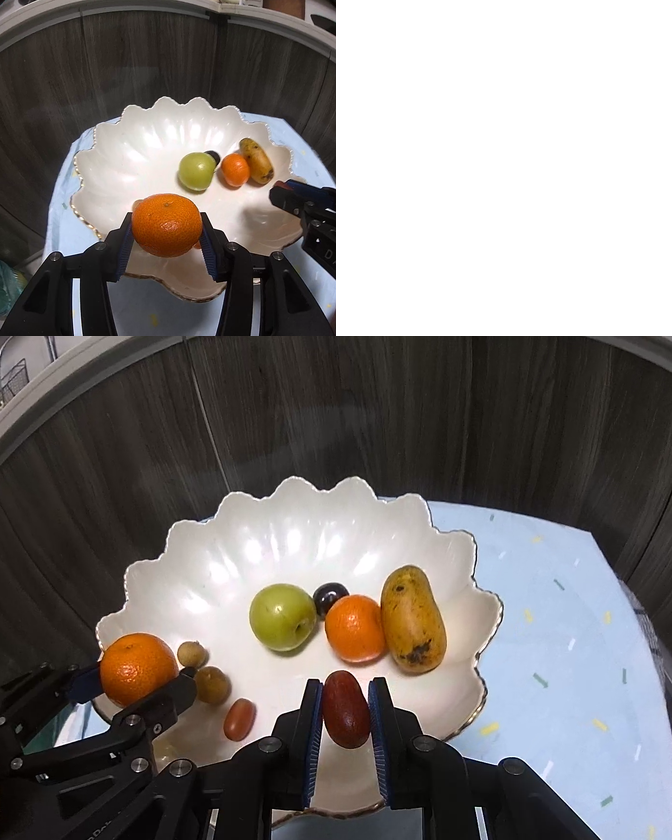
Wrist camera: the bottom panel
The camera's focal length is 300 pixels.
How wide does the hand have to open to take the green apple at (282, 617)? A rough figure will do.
~2 in.
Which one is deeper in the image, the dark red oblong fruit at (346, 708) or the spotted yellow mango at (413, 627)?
The spotted yellow mango.
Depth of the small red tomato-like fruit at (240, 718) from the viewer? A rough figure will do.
~7 in.
